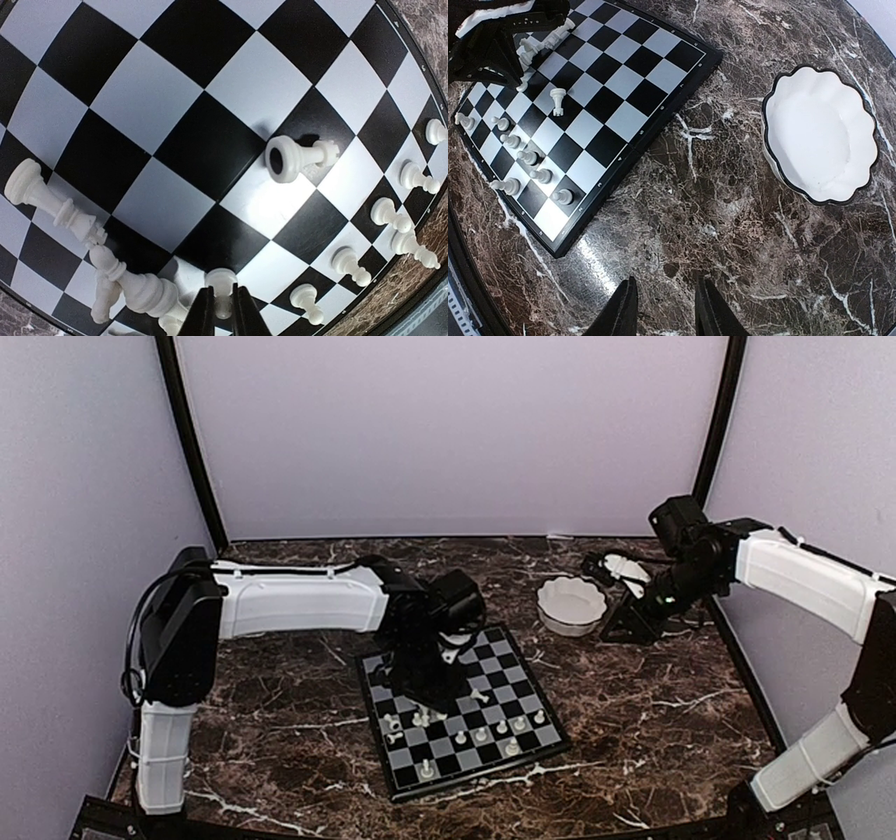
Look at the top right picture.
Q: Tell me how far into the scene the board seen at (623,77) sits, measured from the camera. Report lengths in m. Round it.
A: 0.24 meters.
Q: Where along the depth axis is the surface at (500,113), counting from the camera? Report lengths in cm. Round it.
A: 25 centimeters.
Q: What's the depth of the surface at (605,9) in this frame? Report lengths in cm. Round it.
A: 26 centimeters.
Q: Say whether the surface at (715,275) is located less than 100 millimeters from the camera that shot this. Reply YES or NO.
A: NO.
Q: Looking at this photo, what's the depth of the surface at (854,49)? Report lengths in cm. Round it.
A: 24 centimeters.
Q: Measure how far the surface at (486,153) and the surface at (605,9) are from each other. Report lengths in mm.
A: 239 millimeters.
